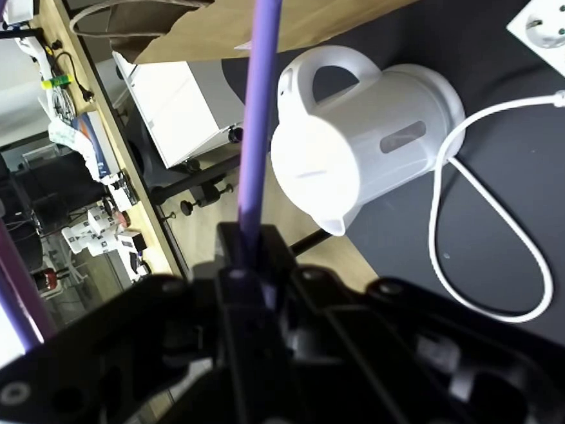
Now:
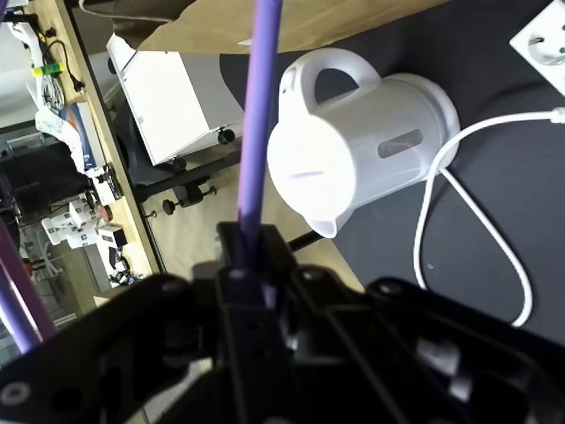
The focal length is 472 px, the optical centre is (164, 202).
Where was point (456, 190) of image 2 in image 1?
[466, 178]
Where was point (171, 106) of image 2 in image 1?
[180, 109]
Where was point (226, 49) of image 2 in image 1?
[223, 55]
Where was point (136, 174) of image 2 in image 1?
[151, 178]
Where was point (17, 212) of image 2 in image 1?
[37, 224]
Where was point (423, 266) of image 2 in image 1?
[440, 256]
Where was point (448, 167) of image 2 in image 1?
[456, 156]
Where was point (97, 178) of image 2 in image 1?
[113, 185]
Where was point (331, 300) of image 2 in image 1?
on the gripper
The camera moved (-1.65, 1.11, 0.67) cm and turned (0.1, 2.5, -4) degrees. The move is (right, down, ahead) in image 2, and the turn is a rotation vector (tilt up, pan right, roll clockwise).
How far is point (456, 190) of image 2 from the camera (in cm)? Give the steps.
Same point in image 1: (466, 178)
Lens distortion: small
Corrected for the turn = (466, 178) rotated by (-0.1, -2.5, 4) degrees = (439, 199)
Parallax in x = 439 - 456 = -17 px
Pixels from centre = 439 - 164 = 275 px
Depth = (focal length * move right - pixels from centre * move ahead) / parallax = (472 * (-1.65) - 275 * 0.67) / (-17) = (-778.8 - 184.25) / (-17) = -963.05 / (-17) = 56.6 cm
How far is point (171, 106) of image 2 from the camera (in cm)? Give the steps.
Same point in image 1: (180, 109)
Lens distortion: small
Corrected for the turn = (180, 109) rotated by (-0.1, -2.5, 4) degrees = (166, 111)
Parallax in x = 166 - 171 = -5 px, too small to triangulate
Estimated depth ≈ 139.3 cm
